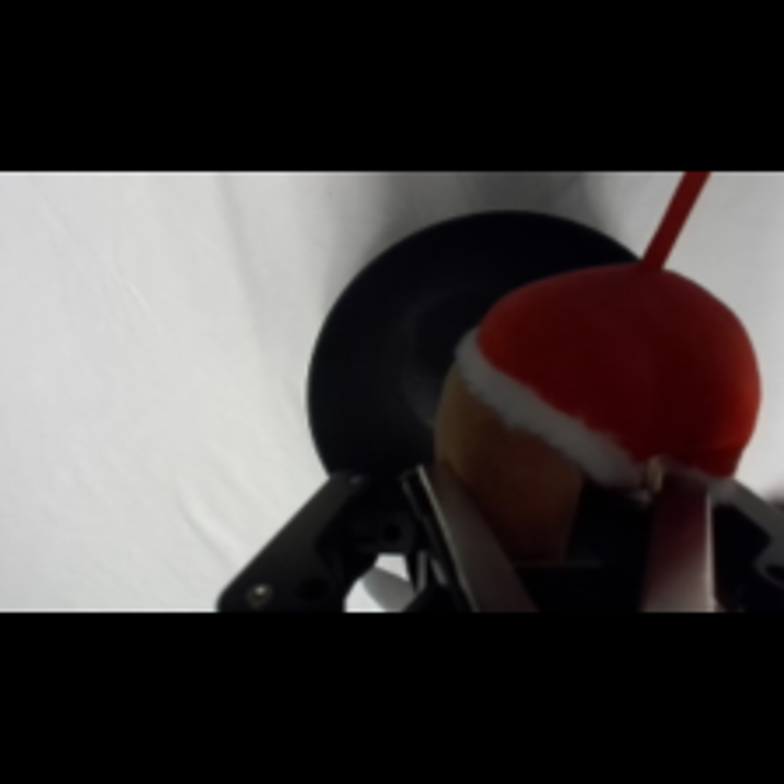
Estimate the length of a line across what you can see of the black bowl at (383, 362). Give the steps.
Actual size ≈ 14.6 cm
Edge pixels: (316, 446), (548, 218)
Size in the image = √((548 - 316)² + (446 - 218)²) = 325 px
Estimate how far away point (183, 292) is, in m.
0.258
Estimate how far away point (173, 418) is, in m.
0.287
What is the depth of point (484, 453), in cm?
11.5
